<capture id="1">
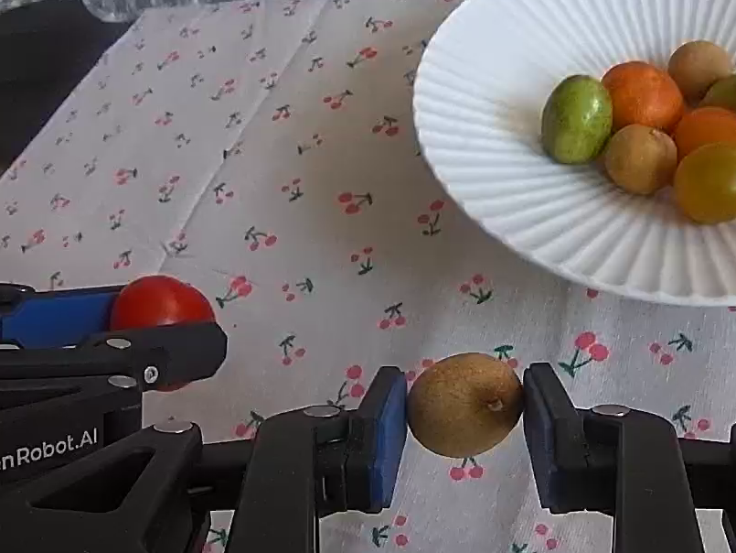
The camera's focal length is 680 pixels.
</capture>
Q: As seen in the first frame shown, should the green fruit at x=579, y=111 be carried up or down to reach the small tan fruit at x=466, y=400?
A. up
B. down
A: B. down
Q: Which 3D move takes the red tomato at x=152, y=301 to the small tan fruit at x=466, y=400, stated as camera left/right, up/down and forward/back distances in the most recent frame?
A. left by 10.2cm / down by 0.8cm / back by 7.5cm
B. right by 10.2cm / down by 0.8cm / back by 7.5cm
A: B. right by 10.2cm / down by 0.8cm / back by 7.5cm
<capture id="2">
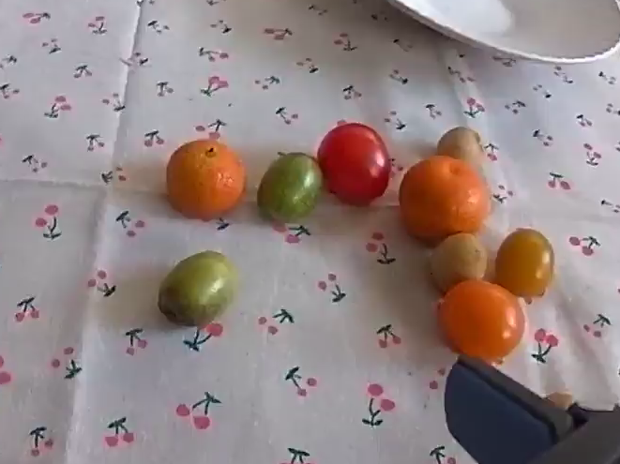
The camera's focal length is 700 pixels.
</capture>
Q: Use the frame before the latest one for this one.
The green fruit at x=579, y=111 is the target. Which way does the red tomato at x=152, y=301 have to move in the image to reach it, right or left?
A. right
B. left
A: A. right
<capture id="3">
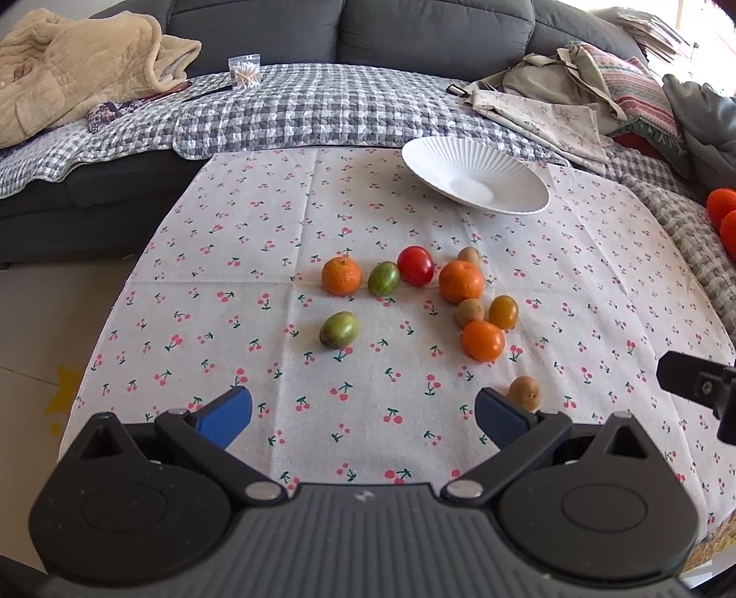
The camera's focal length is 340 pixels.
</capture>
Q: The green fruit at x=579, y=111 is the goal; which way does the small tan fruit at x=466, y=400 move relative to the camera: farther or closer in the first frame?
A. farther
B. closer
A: A. farther
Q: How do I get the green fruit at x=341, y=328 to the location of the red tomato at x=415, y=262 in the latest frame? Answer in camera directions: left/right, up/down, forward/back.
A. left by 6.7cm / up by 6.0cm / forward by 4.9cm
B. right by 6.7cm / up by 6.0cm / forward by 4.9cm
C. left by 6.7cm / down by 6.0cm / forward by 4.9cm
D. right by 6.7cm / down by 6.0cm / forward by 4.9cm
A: B. right by 6.7cm / up by 6.0cm / forward by 4.9cm
